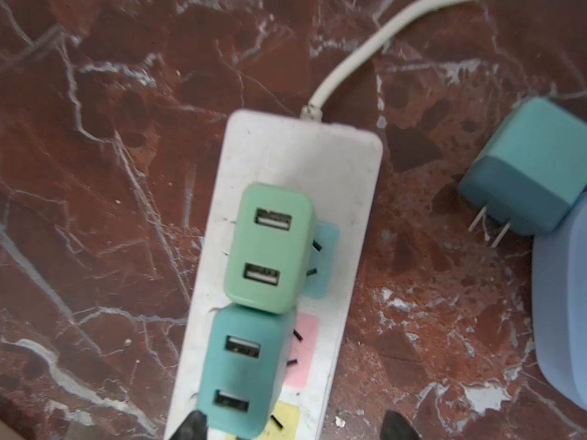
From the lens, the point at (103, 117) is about 20.9 cm away.
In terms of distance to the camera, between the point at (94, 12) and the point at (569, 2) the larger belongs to the point at (94, 12).
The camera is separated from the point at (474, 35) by 17.7 cm.
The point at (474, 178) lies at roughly 15.2 cm from the camera.
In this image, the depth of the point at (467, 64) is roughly 17.7 cm.
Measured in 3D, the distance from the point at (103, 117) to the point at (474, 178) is 22.0 cm.
